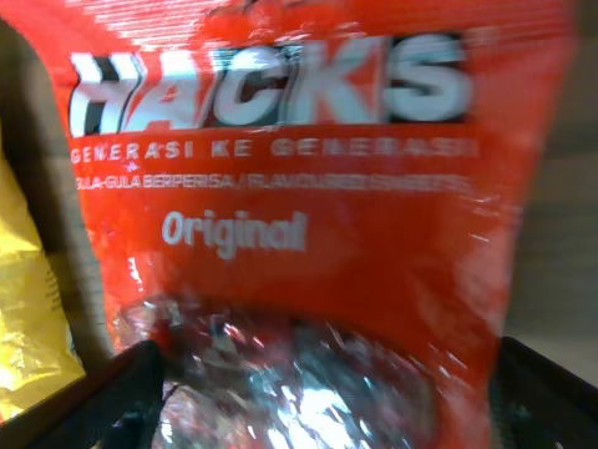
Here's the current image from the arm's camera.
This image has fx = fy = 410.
**How far is the yellow bag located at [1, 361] laterally from where the fingertips are (millimetres)? No need to be exact.**
left by 91 millimeters

**Let me know the depth of the yellow bag. Give it in millimetres. No need to be exact.**
approximately 114 millimeters

